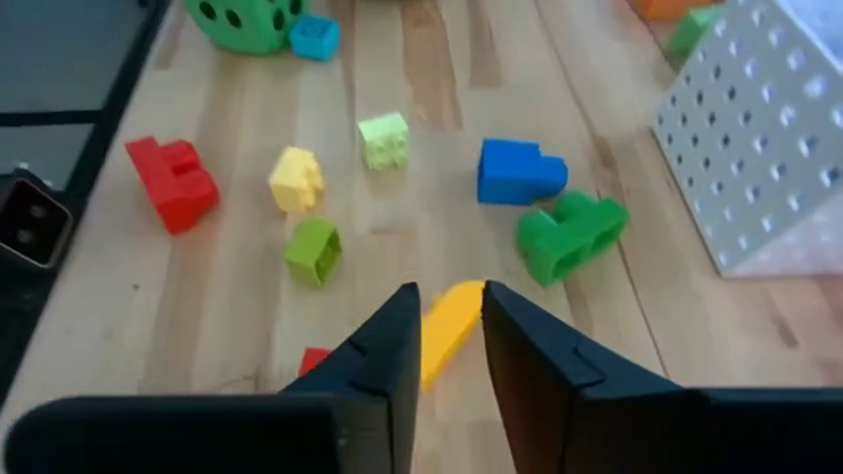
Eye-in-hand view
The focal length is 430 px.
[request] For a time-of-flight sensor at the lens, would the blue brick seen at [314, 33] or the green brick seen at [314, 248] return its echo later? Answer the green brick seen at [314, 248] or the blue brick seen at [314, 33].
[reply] the blue brick
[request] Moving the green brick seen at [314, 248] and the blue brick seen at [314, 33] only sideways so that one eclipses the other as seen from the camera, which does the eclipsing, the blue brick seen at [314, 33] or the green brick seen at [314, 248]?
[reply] the green brick
